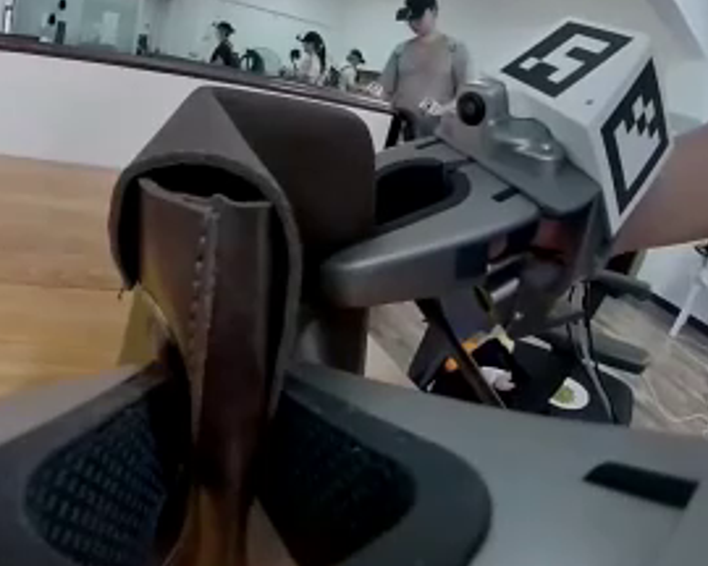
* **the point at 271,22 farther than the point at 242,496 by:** 4.61m.
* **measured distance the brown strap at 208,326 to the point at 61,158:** 0.83m.
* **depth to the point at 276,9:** 4.73m.
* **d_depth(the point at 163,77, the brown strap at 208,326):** 0.59m.
